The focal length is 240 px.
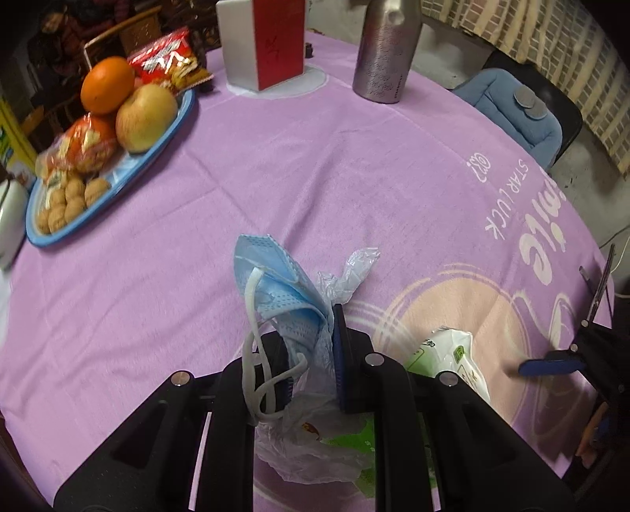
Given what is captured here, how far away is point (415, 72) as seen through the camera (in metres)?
0.336

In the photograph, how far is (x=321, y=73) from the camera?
308 mm

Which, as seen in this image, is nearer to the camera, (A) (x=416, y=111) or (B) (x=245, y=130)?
(B) (x=245, y=130)

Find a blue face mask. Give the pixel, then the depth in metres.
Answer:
(276,284), 0.080 metres

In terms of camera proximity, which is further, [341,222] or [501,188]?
[501,188]

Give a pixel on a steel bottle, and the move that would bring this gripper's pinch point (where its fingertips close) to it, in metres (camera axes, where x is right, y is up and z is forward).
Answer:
(386, 51), offset (0.086, 0.278, 0.079)

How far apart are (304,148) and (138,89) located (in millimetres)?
210

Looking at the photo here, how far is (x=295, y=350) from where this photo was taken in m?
0.082

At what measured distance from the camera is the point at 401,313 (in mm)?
154

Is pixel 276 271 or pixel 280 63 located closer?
pixel 276 271

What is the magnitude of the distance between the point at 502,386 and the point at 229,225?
0.255m

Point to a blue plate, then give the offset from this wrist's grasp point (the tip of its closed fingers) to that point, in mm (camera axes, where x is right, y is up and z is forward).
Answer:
(173, 126), offset (-150, 168, 69)

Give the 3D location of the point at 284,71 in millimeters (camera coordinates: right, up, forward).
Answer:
(-44, 256, 271)

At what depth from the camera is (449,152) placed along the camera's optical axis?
238 mm

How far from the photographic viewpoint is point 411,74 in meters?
0.331

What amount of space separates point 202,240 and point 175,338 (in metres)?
0.075

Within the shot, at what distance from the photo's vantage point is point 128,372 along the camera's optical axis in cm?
12.0

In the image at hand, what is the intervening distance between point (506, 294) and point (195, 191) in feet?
0.950

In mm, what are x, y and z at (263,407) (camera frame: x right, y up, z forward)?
(-16, -48, 63)

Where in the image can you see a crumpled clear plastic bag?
[315, 445]

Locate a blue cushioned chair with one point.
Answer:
(520,114)

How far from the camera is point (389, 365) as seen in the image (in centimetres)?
7.4
